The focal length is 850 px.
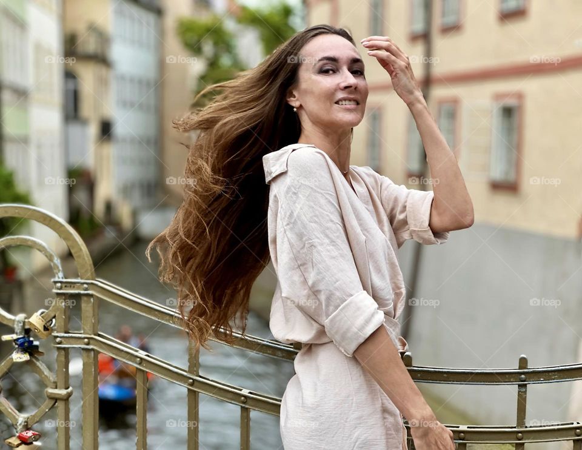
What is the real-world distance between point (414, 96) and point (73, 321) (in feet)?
46.2

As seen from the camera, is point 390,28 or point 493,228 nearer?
point 493,228

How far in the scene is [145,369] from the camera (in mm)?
1900

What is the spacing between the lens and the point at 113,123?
114 ft

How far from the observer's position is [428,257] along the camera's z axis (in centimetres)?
1341

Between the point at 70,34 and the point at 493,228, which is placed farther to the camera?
the point at 70,34

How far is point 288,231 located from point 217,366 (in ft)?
60.4

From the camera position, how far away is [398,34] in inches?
533

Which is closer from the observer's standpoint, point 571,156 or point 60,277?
point 60,277

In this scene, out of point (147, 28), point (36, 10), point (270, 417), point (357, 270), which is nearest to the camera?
point (357, 270)

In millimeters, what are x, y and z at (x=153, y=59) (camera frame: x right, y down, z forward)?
(-6917, -8285, 42719)

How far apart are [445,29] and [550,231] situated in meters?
3.80

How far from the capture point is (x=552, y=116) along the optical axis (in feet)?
32.4

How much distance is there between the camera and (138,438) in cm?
188

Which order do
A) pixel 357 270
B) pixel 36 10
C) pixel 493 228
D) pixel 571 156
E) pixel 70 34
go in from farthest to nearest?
pixel 70 34
pixel 36 10
pixel 493 228
pixel 571 156
pixel 357 270

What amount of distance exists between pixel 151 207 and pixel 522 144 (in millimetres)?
35474

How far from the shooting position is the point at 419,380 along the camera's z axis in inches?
70.7

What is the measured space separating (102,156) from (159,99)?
12780mm

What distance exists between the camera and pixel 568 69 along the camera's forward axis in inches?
371

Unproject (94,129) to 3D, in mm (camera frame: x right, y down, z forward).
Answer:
(-6936, -3366, 30031)

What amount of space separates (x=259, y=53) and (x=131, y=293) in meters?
32.7

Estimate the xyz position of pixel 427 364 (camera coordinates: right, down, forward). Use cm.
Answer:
(208, 213, 1304)

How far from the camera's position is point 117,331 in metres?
22.0
